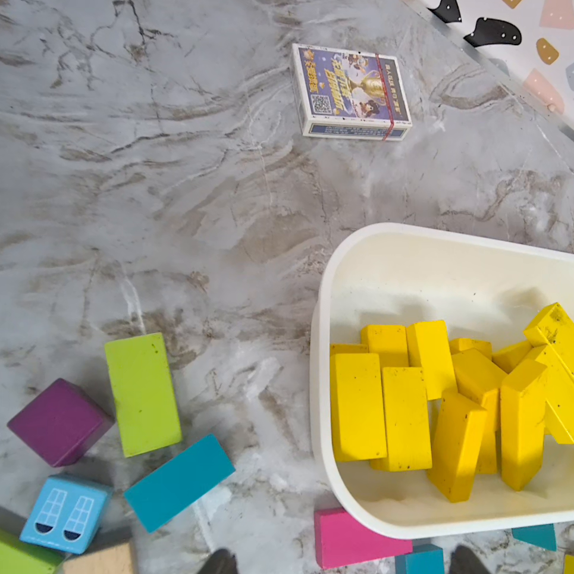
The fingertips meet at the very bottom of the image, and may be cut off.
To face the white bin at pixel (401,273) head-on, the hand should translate 39 millimeters to the right and 2 millimeters up.
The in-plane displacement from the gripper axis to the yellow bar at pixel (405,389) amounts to 37 millimeters to the right and 49 millimeters down.
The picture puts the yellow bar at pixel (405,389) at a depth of 247 millimeters.
